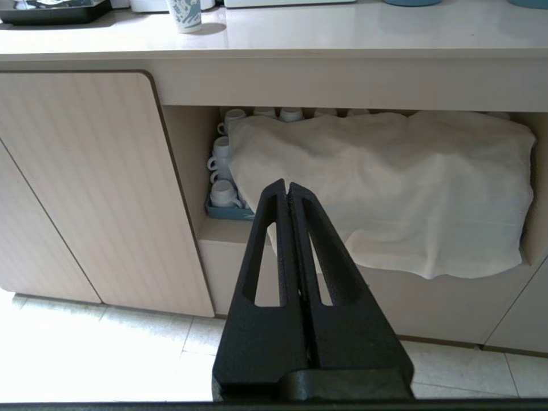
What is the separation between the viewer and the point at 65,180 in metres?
0.871

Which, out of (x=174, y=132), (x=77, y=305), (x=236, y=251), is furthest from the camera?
(x=77, y=305)

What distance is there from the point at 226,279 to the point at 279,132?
44.5cm

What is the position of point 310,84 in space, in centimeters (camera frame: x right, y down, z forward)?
(6.1, -20.9, 64.8)

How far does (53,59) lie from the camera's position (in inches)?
26.46

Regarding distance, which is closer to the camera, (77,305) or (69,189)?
(69,189)

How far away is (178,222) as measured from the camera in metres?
0.914

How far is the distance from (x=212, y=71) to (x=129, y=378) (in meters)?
0.958

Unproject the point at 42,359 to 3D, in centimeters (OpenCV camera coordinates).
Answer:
(-76.1, 50.7, 116.0)

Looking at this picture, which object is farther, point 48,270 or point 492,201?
point 48,270

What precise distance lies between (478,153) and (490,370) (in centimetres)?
65.5

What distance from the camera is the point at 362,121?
37.12 inches

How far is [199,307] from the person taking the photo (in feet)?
3.855

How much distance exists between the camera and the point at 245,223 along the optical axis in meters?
1.001

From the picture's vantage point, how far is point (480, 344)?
3.649ft

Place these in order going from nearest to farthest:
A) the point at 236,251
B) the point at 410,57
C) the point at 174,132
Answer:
the point at 410,57
the point at 174,132
the point at 236,251

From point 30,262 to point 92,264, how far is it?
0.782 ft

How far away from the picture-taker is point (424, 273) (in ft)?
2.938

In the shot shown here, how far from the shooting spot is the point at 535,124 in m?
0.891

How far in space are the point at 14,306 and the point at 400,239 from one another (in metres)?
1.342

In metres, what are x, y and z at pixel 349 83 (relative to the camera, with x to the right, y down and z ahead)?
(0.126, -0.206, 0.638)

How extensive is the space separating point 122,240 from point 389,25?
817 millimetres

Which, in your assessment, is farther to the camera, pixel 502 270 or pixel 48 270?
pixel 48 270
